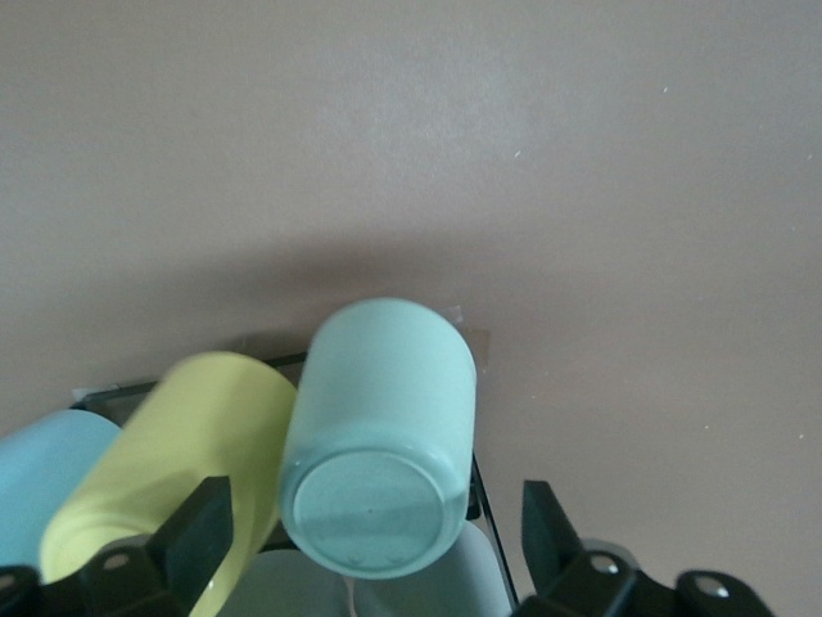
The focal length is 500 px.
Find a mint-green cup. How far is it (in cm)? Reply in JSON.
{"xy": [379, 437], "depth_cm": 15.2}
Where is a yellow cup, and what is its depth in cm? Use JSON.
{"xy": [174, 450], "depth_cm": 16.9}
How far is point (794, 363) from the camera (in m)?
0.32
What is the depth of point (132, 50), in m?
0.25
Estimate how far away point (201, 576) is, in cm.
12.8
